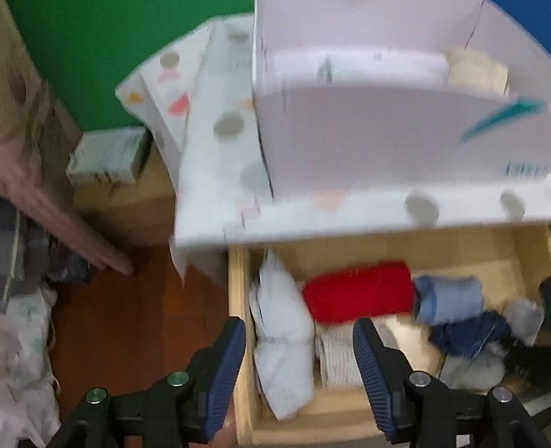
What depth does the camera see pixel (x=510, y=175) at?

8.2 inches

What depth does the camera see pixel (x=418, y=415) at?

2.3 inches

Find which of pixel (x=360, y=435) and pixel (x=450, y=358) lies farther from the camera.

pixel (x=450, y=358)

distance from camera to pixel (x=413, y=116)?

6.0 inches

what's the real distance pixel (x=90, y=305) to pixel (x=450, y=358)

34.4 inches

